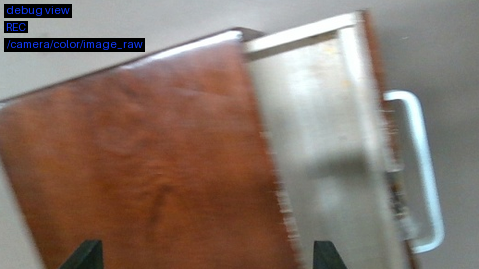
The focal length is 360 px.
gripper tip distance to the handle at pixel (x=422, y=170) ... 0.416 meters.
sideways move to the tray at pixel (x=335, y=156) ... 0.119 meters right.
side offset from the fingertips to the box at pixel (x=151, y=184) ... 0.062 meters left.
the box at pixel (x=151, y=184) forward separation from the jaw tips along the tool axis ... 0.157 meters.
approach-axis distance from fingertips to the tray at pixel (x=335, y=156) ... 0.214 meters.
